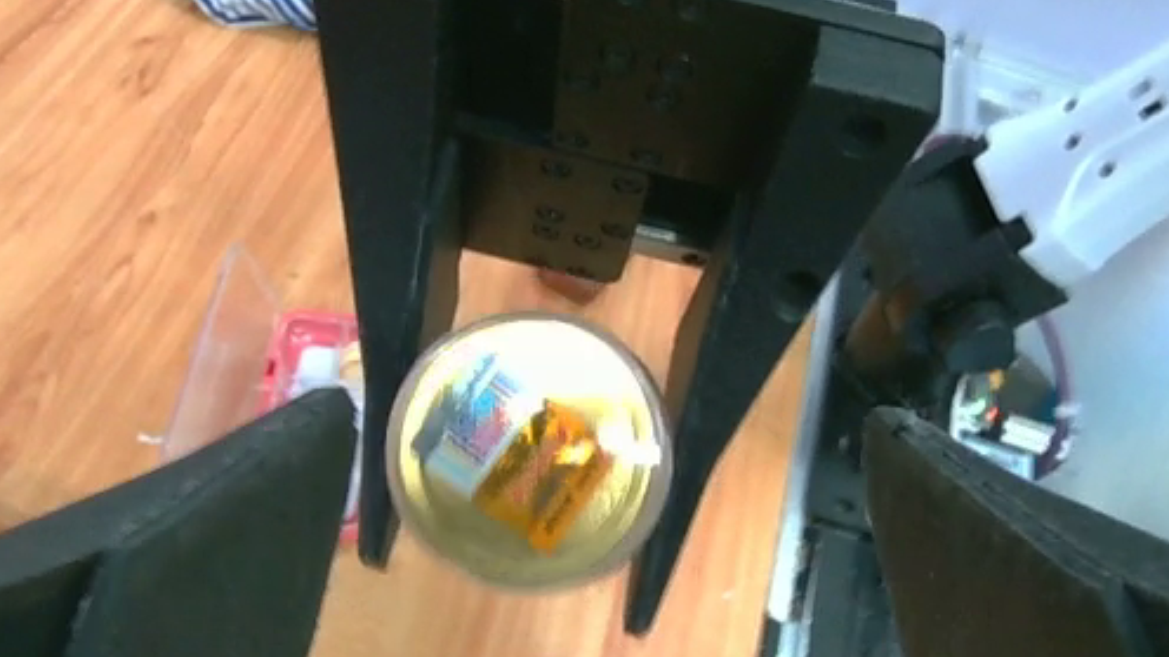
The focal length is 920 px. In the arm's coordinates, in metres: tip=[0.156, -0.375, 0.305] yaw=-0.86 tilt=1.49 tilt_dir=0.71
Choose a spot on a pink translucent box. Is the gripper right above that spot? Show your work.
Pink translucent box: pixel (281, 377)
Spot straight below the gripper: (594, 417)
Offset right in the image ≈ -0.128 m
Offset up in the image ≈ 0.154 m
Image right, in the arm's axes = (cos(yaw), sin(yaw)) = (cos(-0.86), sin(-0.86)) = (0.652, -0.758)
Image up, in the arm's axes = (-sin(yaw), cos(yaw)) = (0.758, 0.652)
Move = offset right · image right + offset up · image up = -0.128 · (0.652, -0.758) + 0.154 · (0.758, 0.652) = (0.033, 0.197) m
Goal = tip + move = (0.156, -0.375) + (0.033, 0.197) = (0.189, -0.178) m
Distance to move = √(0.033² + 0.197²) = 0.200 m
Lined up (within 0.02 m)? 0.200 ≥ 0.02, so no
